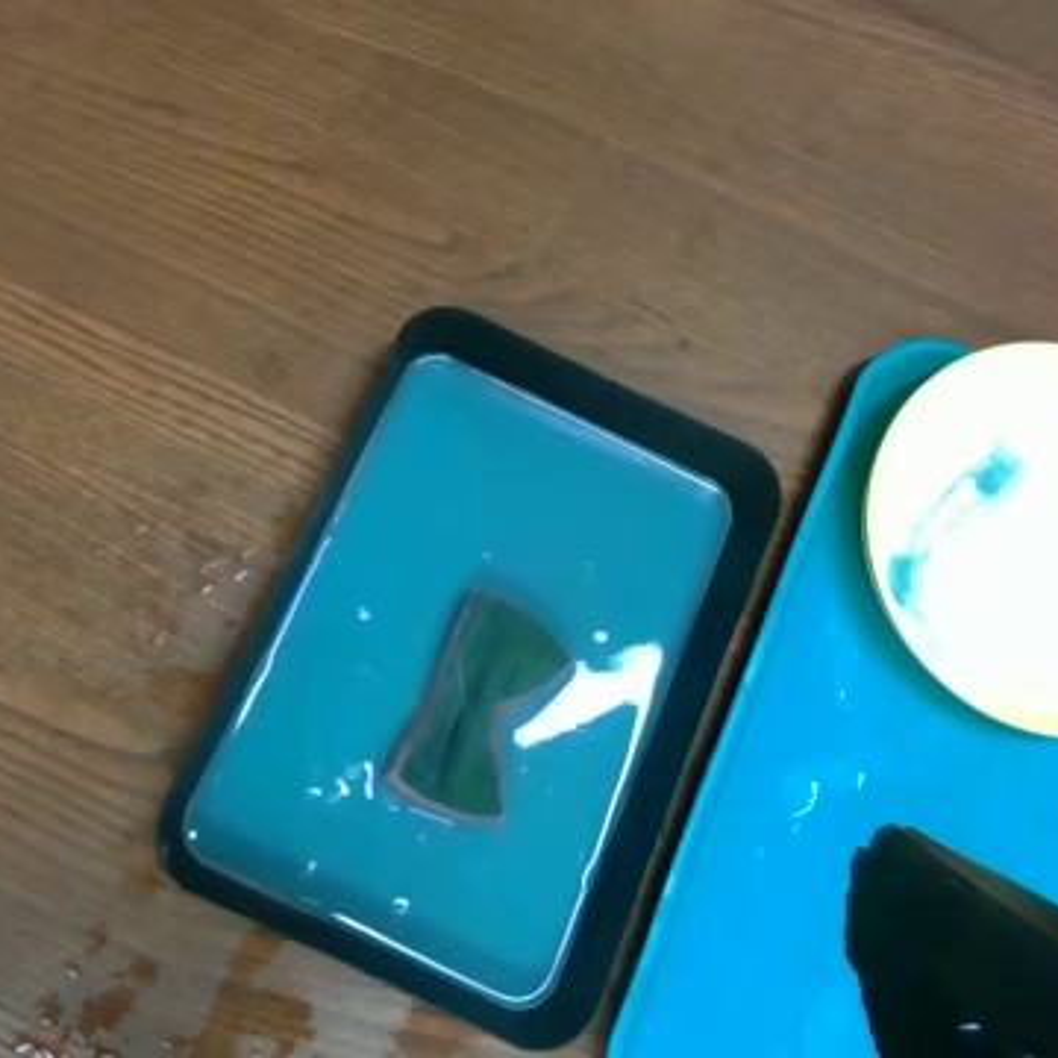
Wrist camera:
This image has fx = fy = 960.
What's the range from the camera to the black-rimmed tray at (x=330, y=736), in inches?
The depth is 16.3 inches.
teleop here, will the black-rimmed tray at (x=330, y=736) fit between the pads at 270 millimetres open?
Yes
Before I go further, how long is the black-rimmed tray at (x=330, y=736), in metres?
Probably 0.286 metres.
